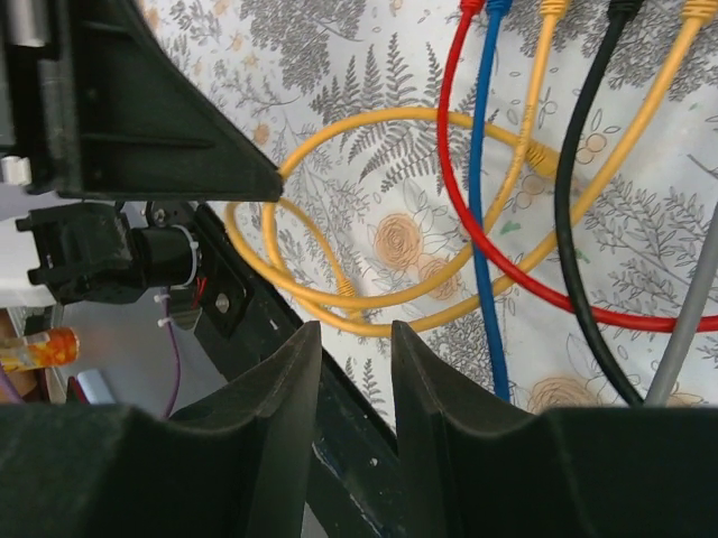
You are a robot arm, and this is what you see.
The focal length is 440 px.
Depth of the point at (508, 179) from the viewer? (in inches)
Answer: That's 9.4 in.
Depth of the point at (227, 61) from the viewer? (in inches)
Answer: That's 16.4 in.
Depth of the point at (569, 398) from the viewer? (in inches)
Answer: That's 9.6 in.
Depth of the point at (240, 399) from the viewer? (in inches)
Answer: That's 3.2 in.
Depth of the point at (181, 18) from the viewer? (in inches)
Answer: That's 18.1 in.
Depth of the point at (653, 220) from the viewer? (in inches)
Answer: That's 8.3 in.
